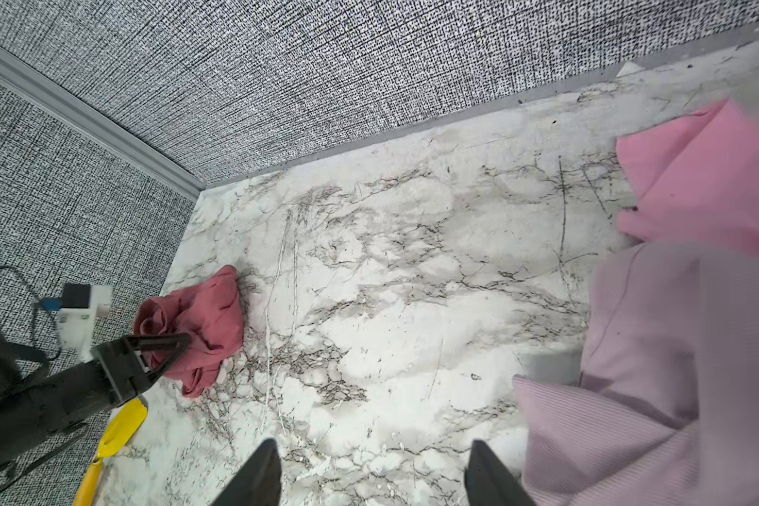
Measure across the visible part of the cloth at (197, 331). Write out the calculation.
Physical span ≈ 14.7 cm
Endpoints: (180, 289), (216, 375)
Span in pixels = √((216 − 180)² + (375 − 289)²) = 93 px
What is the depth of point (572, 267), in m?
0.273
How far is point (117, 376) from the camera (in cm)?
35.9
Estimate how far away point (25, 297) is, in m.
0.564
